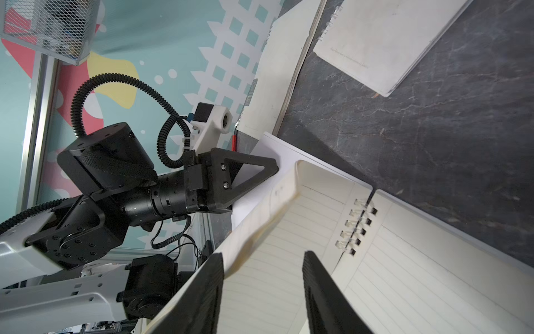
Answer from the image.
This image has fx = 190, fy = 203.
Which sideways direction, left or right, would bring the gripper nearer to the page near [425, 280] as the camera sees it? -> Right.
Which side border of the image, right or left, has less space between it and the page near [425, 280]? -> Right.
If the camera focused exactly on the page near [425, 280], would the notebook near [377, 37] be blurred because it lies behind the focus or in front of the focus? -> Behind the focus.
Would the page near [425, 280] need a longer hook than the notebook near [377, 37] to pull it in to the camera? -> No.
Suppose the planner flips the frame vertically. Which side, left or right, holds the notebook near [377, 37]? -> Right.
